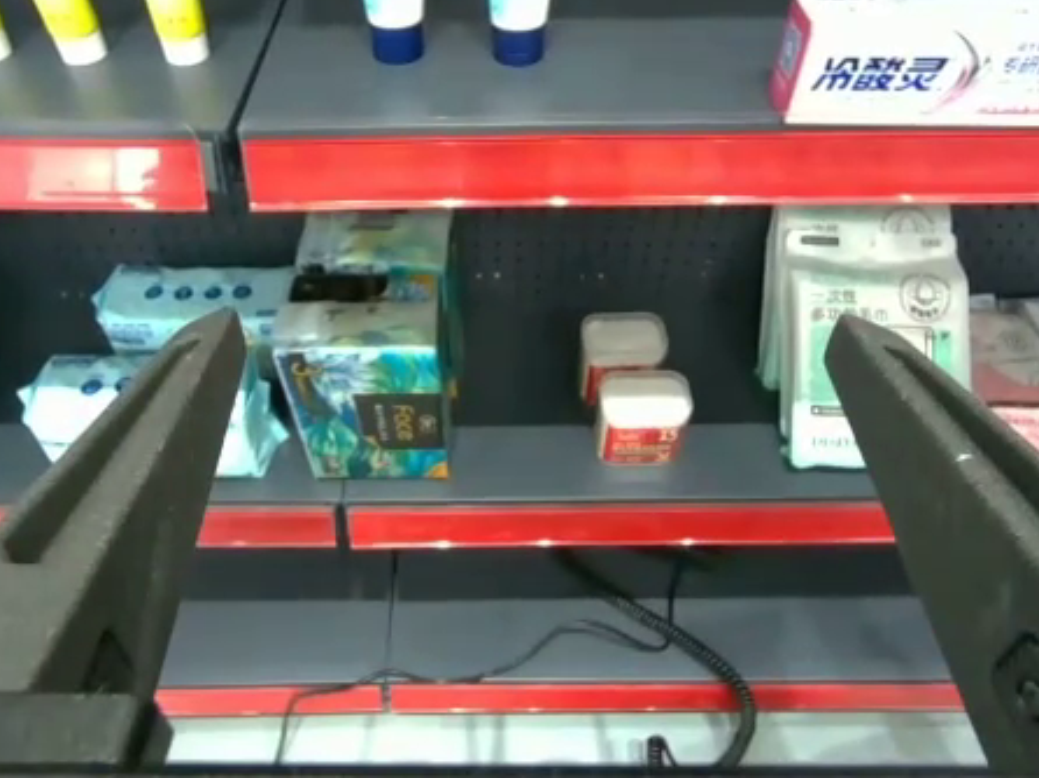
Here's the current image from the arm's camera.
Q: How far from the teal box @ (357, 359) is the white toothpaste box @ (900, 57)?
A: 16.2 in
